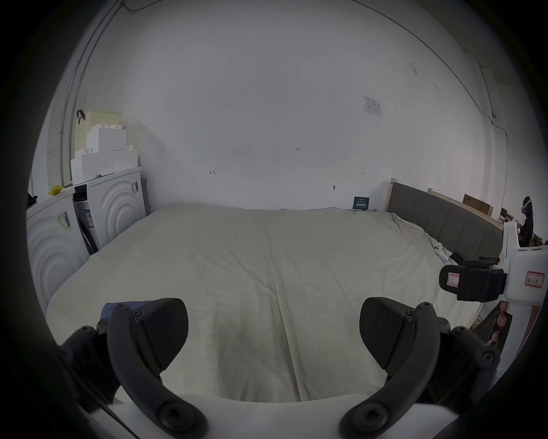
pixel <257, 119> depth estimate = 103.1 cm
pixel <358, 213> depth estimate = 120.4 cm
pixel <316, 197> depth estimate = 129.6 cm
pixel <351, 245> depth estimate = 72.8 cm
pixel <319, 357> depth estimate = 26.7 cm
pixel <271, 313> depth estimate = 38.4 cm
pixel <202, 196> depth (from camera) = 119.8 cm
